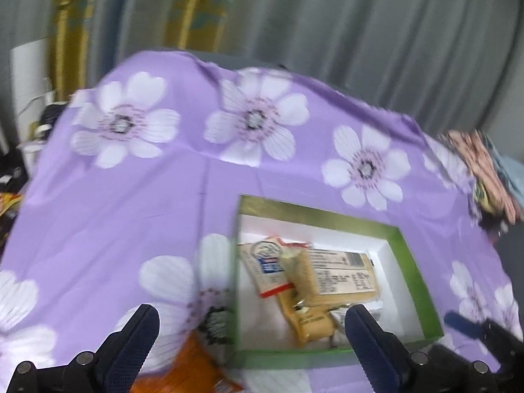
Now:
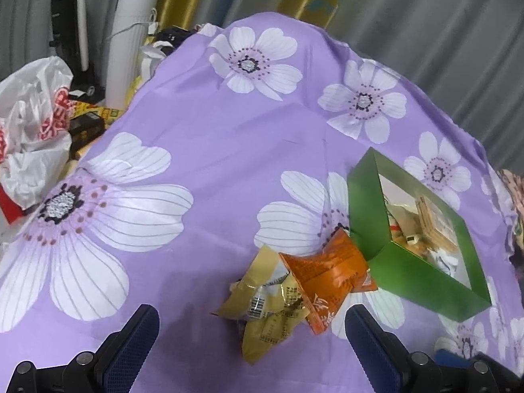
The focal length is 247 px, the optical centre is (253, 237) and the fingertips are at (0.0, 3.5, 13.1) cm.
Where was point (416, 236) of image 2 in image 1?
[303, 302]
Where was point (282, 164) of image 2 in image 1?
[143, 253]
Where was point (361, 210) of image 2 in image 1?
[234, 282]
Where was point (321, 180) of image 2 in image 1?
[189, 256]
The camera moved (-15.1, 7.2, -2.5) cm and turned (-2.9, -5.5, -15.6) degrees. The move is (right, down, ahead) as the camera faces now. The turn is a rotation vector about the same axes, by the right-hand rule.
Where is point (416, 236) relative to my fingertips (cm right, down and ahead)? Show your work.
Same point in image 1: (303, 302)
Lens distortion: too large to triangulate
Depth by eye ≈ 26.6 cm
Right of the camera ≈ 20.9 cm
Down from the camera ≈ -0.2 cm
Offset = (right, down, depth) − fingertips = (20.9, -0.2, 26.6) − (0.0, 3.5, 13.1) = (20.9, -3.7, 13.5) cm
Would closing now pinch that exact spot? no
